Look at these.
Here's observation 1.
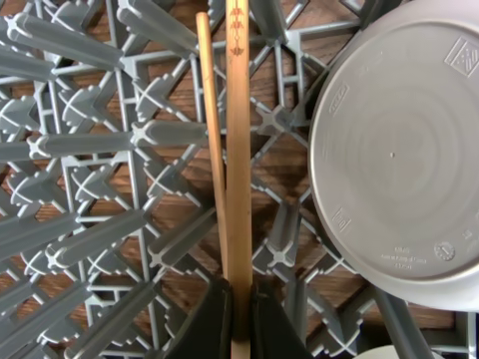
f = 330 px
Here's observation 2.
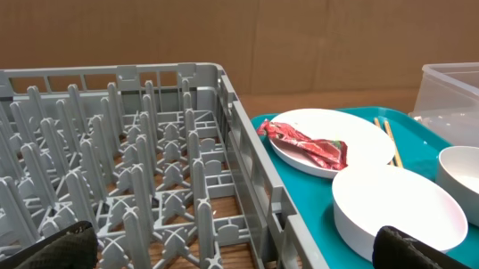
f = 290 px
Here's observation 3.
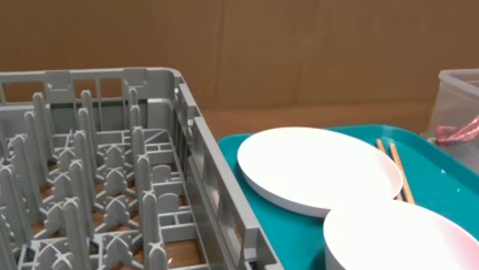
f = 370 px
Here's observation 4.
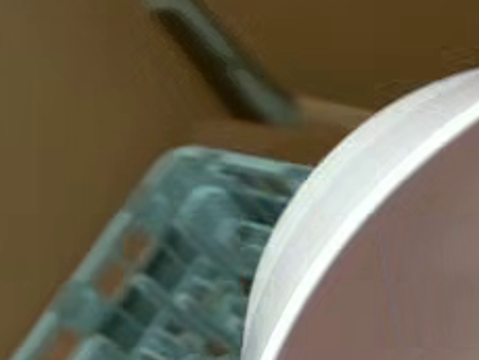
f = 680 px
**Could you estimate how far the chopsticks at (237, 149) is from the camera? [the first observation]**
9.0 cm

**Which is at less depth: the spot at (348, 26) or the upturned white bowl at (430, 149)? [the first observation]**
the upturned white bowl at (430, 149)

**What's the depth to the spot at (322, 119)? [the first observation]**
13.6 cm

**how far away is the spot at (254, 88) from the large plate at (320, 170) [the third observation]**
21.9 cm

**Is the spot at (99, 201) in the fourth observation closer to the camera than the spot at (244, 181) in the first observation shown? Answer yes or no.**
no

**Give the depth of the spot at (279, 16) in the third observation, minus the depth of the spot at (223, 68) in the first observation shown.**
39.4 cm

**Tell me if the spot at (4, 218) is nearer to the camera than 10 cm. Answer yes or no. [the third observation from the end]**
no

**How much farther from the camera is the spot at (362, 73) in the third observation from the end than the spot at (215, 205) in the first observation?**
45.1 cm

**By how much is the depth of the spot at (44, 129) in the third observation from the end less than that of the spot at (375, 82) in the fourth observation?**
24.0 cm

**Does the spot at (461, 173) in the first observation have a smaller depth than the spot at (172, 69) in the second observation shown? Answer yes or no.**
yes

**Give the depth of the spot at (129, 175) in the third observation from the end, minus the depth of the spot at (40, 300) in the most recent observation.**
-34.8 cm

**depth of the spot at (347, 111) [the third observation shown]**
66.7 cm

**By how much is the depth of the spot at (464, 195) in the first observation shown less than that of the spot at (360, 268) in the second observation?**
17.8 cm

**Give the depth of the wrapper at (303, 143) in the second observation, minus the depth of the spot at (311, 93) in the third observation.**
-26.4 cm

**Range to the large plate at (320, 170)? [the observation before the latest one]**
46.8 cm

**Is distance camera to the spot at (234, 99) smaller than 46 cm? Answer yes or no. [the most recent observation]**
no

